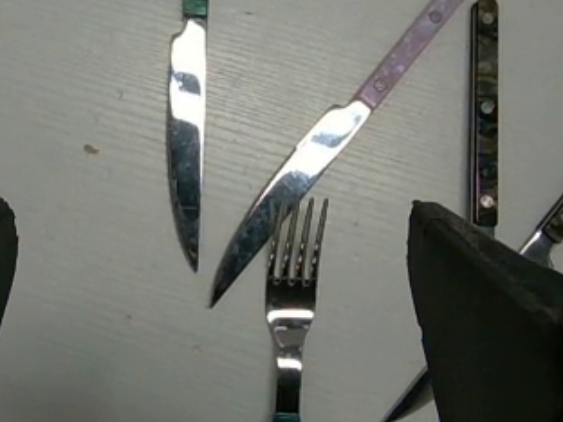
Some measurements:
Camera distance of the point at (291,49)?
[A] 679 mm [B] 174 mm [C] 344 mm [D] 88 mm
[C] 344 mm

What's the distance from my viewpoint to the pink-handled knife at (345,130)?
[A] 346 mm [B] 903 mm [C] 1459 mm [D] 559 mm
[A] 346 mm

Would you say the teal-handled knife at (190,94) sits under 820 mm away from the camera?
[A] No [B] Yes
[B] Yes

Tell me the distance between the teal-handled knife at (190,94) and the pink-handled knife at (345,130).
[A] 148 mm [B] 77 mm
[B] 77 mm

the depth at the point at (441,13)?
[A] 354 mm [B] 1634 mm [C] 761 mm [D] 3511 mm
[A] 354 mm

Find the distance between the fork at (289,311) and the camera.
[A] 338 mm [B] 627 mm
[A] 338 mm

